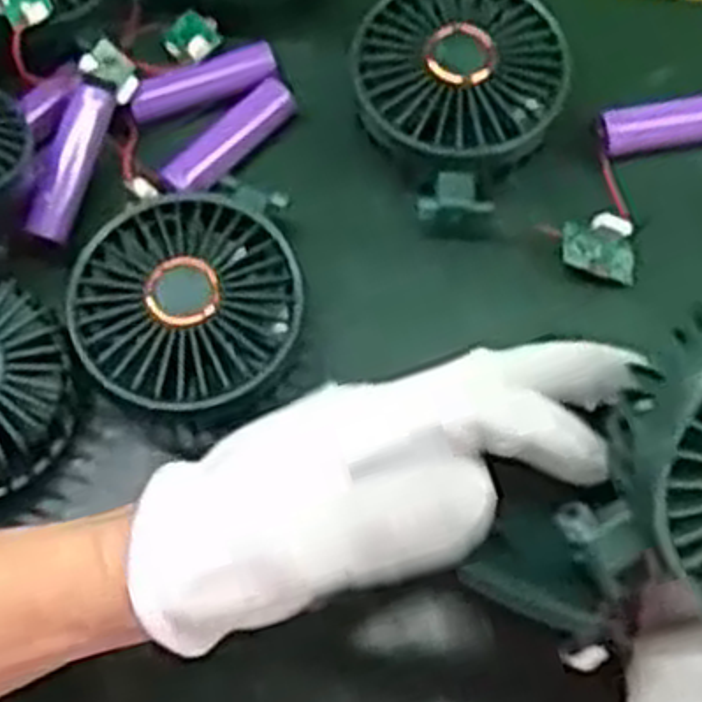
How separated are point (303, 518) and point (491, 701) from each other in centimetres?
14.9

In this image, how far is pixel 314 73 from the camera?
1.800 feet

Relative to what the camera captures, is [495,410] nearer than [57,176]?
Yes

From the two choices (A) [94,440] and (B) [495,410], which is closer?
(B) [495,410]

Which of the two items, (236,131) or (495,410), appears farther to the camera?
(236,131)

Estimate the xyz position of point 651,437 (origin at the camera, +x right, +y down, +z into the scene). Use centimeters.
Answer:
(7.8, 2.2, 34.5)

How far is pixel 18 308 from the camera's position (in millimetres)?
468

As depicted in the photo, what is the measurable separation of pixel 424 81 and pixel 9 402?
207mm

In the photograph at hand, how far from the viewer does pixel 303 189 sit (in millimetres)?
536

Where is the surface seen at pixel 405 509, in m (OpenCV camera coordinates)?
(0.014, 0.041, 0.346)

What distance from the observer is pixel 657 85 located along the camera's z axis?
0.548 m

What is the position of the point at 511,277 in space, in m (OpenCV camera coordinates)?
(0.065, -0.031, 0.535)

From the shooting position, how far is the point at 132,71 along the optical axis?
0.527 metres

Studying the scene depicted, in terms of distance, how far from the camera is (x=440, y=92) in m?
0.517

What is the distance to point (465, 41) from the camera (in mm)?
514

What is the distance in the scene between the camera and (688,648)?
0.398 m

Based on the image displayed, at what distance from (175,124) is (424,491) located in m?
0.257

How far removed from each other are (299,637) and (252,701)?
27 mm

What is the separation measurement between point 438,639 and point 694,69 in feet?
0.863

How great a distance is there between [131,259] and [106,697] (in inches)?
6.16

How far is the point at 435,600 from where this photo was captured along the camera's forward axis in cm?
48.1
